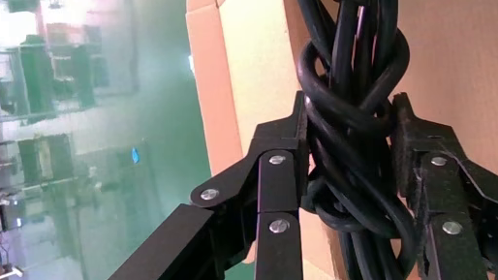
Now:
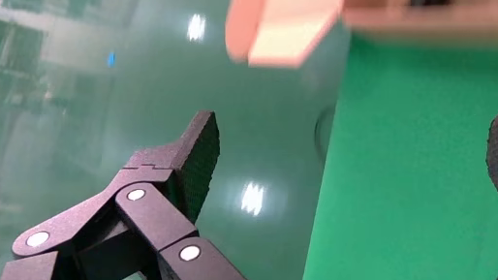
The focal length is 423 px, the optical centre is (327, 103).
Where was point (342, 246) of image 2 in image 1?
out of view
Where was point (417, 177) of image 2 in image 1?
out of view
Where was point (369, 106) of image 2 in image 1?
out of view
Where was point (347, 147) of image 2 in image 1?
out of view
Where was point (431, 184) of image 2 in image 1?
out of view
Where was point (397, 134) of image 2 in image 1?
out of view
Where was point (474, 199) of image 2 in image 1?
out of view
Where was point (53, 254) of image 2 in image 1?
on the gripper
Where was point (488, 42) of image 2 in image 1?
out of view
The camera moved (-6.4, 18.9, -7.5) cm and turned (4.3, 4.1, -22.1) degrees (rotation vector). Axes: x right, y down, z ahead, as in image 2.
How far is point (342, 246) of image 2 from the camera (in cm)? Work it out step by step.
Match in image 1: out of view, so can't triangulate
Estimated depth ≈ 34.3 cm
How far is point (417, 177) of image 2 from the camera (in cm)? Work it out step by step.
Match in image 1: out of view, so can't triangulate
Estimated depth ≈ 31.1 cm
